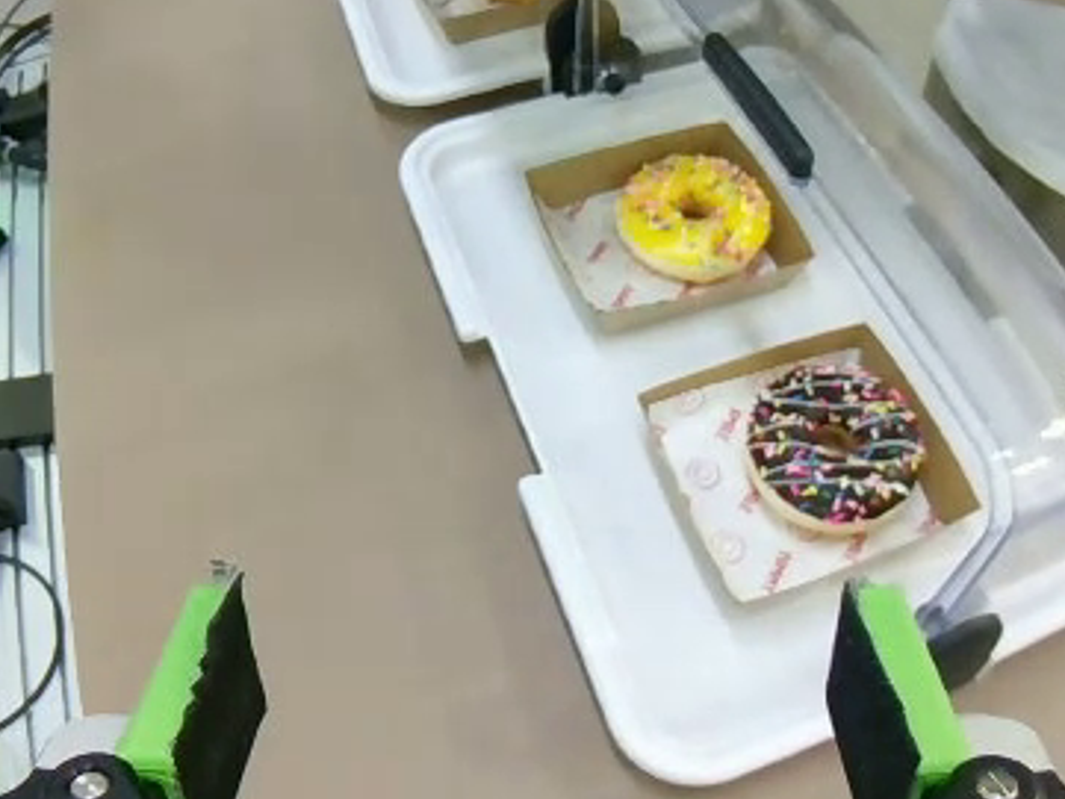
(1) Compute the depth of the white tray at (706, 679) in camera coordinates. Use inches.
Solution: 19.2
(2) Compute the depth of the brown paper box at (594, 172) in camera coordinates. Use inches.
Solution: 27.0
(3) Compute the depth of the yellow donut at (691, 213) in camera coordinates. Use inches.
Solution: 25.8
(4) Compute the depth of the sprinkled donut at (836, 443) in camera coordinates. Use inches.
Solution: 20.7
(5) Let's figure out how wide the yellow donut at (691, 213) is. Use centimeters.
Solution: 9.4
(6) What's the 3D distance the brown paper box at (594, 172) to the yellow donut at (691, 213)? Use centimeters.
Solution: 7.2
